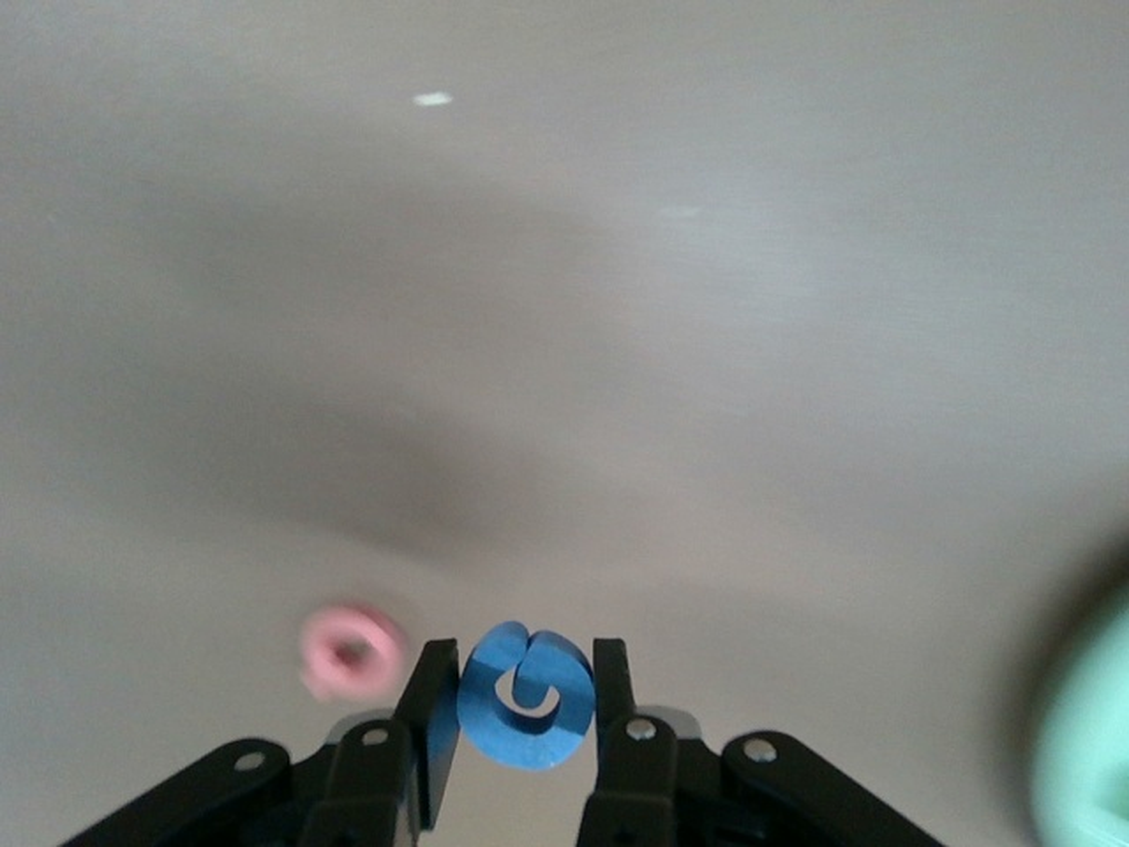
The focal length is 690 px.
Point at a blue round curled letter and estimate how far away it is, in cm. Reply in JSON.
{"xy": [531, 742], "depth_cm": 15.0}
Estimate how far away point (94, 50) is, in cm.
19.7
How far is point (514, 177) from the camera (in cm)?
21.0
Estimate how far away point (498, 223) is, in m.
0.213
